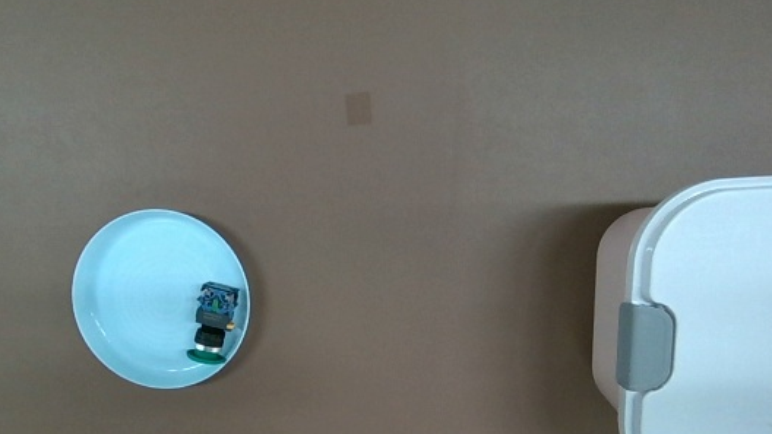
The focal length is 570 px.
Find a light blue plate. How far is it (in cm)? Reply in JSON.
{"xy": [145, 266], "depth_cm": 58.3}
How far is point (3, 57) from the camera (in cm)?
56.5
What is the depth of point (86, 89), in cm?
56.3
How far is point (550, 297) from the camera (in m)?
0.560
